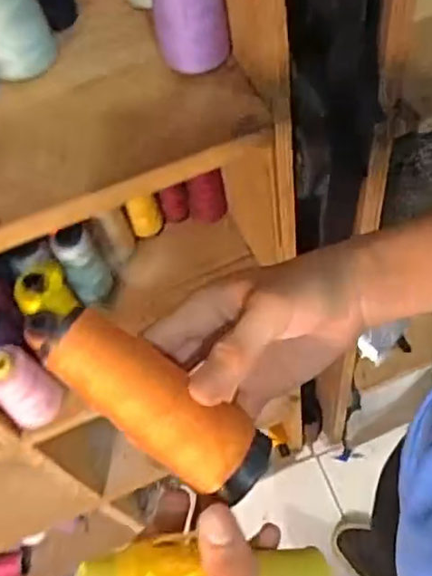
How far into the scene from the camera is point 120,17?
51.7 cm

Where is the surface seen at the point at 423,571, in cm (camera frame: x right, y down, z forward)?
(13.8, 18.7, 41.5)

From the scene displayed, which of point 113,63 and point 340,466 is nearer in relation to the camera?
point 113,63

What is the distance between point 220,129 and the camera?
43.8 cm

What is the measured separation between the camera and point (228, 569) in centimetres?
25.9

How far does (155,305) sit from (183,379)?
483 mm

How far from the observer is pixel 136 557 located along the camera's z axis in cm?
27.0

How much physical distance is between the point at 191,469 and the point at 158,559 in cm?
3.8

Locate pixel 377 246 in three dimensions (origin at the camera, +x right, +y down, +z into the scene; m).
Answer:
(0.088, -0.023, 0.331)

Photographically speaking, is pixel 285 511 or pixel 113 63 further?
pixel 285 511

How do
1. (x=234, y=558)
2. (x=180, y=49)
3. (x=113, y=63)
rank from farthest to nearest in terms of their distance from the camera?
(x=113, y=63)
(x=180, y=49)
(x=234, y=558)

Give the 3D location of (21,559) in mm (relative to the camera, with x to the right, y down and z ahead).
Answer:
(-357, 497, 1191)

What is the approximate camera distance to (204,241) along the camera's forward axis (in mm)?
802

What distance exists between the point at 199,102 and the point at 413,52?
0.631ft

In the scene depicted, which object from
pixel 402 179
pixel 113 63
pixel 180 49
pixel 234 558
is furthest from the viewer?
pixel 402 179

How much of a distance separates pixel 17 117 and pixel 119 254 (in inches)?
12.62

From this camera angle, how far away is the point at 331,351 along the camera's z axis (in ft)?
1.11

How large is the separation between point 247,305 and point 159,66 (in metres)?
0.26

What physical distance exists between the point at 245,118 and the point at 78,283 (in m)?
0.35

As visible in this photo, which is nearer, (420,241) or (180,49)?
(420,241)

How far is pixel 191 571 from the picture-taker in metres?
0.27

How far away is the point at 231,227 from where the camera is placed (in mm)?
802

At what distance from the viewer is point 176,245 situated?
79.7cm
